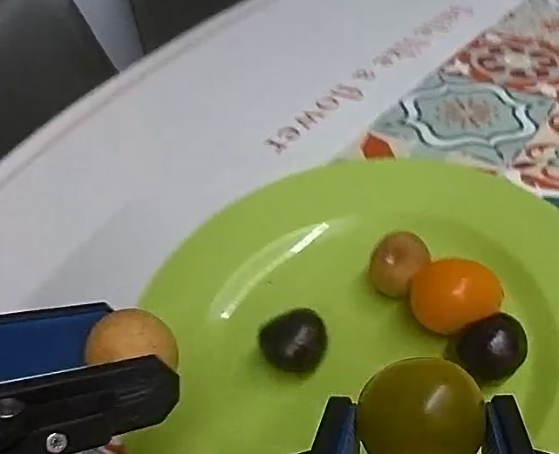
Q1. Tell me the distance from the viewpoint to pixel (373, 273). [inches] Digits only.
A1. 9

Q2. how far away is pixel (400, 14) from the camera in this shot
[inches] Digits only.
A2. 19

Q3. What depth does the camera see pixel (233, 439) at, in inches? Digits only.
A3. 8

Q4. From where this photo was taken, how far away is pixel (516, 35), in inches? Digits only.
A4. 16

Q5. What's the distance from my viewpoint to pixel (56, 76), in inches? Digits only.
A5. 30

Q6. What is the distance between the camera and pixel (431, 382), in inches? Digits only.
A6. 4

